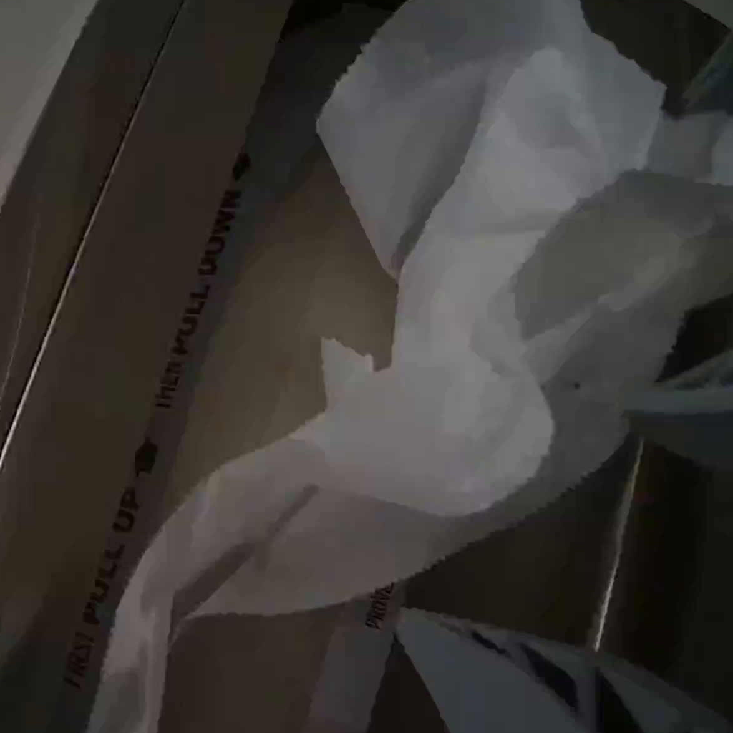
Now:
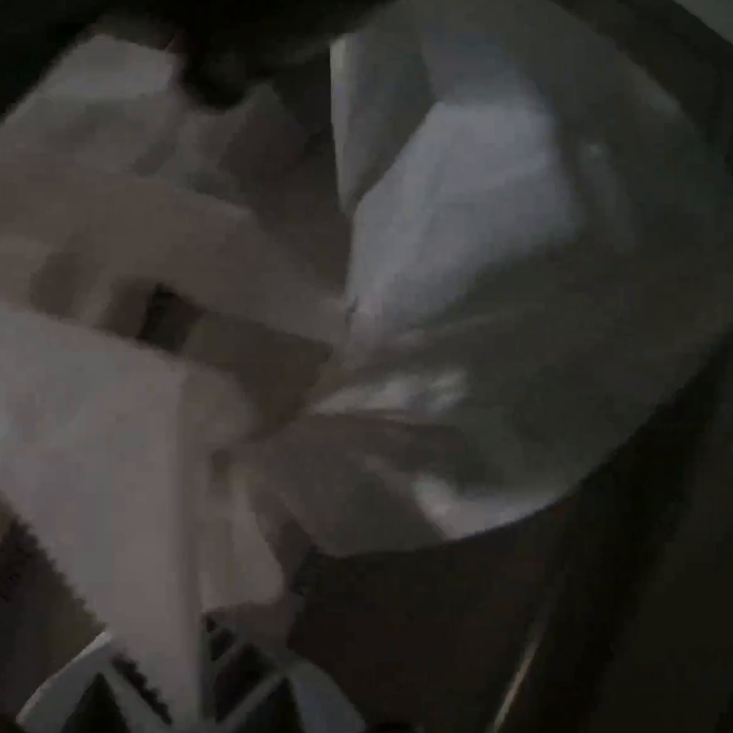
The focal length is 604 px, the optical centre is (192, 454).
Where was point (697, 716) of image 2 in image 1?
out of view
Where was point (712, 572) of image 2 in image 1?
out of view
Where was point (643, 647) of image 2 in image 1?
[711, 610]
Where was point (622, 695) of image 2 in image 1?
[700, 661]
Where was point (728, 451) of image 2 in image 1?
out of view
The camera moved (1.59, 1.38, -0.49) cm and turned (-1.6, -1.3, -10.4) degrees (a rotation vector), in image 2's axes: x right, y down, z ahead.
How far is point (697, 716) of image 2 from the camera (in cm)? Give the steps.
Match in image 1: out of view, so can't triangulate
Estimated depth ≈ 13.6 cm
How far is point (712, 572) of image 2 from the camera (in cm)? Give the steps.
Match in image 1: out of view, so can't triangulate
Estimated depth ≈ 16.0 cm
